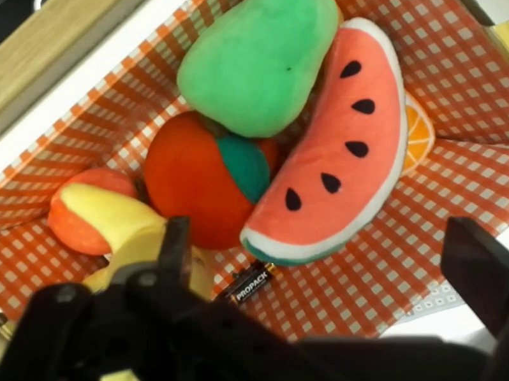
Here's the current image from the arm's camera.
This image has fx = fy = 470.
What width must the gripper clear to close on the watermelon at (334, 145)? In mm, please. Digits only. 50
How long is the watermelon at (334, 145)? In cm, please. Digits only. 12.2
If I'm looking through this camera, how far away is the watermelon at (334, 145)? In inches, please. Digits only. 8.8
